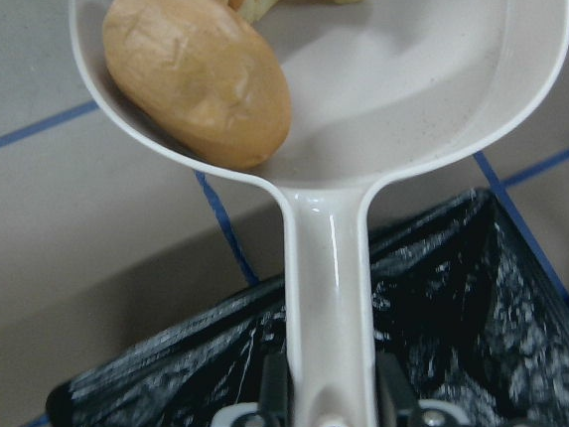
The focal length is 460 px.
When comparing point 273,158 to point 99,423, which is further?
point 99,423

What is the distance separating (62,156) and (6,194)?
5.8cm

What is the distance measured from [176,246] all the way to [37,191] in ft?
0.445

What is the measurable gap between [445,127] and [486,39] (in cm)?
4.8

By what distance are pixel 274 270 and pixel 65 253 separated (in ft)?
0.606

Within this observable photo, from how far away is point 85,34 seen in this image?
0.188 m

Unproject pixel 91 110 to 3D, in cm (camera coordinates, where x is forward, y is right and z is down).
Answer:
(44.0, -18.1, -9.7)

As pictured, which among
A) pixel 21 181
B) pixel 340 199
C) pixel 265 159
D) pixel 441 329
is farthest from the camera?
pixel 21 181

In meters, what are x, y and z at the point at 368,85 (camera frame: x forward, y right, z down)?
(0.228, 0.042, -0.063)

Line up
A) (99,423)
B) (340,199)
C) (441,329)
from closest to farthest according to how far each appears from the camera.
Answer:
(340,199) → (99,423) → (441,329)

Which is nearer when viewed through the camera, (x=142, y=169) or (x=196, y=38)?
(x=196, y=38)

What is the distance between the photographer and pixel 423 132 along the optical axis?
0.708 ft

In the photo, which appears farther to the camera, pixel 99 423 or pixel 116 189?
pixel 116 189

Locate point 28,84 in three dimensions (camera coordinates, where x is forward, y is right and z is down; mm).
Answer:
(443, -243, -122)

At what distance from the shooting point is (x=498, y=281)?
1.156ft

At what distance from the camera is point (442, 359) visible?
0.343 meters

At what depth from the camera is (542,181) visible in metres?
0.440

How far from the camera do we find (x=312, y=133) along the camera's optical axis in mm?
225

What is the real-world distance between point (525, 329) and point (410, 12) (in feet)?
0.824

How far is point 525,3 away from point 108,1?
0.186m

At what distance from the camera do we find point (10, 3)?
18.18 inches

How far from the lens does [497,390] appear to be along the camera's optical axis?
1.104ft

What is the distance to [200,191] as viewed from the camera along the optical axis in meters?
0.427
